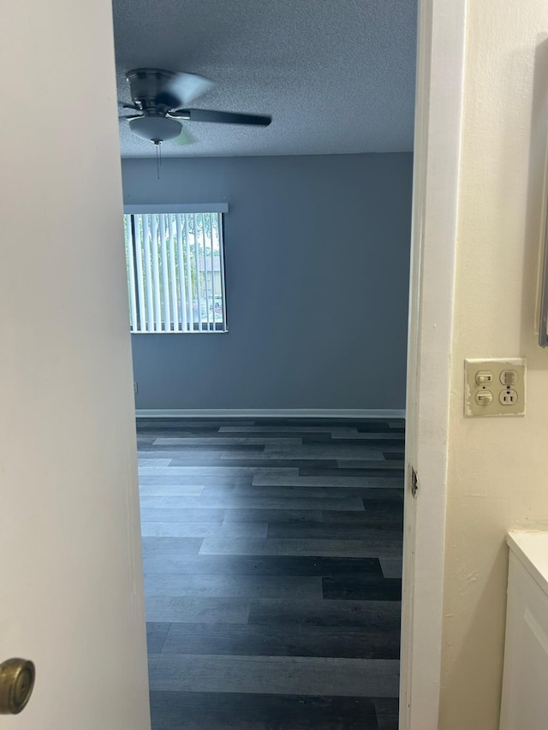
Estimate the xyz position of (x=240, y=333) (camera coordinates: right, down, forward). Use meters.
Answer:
(-0.34, -0.32, 4.86)

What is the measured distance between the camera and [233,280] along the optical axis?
4781 millimetres

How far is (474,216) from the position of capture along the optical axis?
3.11 ft

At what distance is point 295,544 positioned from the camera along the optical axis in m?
2.55

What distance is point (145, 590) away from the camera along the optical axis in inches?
84.9

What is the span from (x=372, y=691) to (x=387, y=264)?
3788 mm

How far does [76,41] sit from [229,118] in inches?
94.3

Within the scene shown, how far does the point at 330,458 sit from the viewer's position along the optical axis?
3.83 m

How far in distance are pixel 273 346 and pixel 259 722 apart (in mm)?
3592

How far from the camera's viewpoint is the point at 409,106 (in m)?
3.33

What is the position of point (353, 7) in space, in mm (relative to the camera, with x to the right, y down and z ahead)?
(346, -1564, 2127)

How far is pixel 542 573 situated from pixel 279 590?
4.89 feet

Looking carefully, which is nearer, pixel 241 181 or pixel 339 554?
pixel 339 554

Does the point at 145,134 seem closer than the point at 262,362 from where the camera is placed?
Yes

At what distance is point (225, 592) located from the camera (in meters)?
2.15

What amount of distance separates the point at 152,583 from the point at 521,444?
182cm

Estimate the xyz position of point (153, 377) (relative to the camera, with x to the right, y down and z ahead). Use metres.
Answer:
(-1.24, 0.13, 5.00)

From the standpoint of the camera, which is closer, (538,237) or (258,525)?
(538,237)

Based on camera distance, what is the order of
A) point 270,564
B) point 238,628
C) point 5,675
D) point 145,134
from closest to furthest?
point 5,675, point 238,628, point 270,564, point 145,134

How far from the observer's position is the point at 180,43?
2.47 m

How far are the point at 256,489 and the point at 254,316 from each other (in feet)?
6.78

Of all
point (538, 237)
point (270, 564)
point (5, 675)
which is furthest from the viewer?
point (270, 564)

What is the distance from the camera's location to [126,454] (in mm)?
952
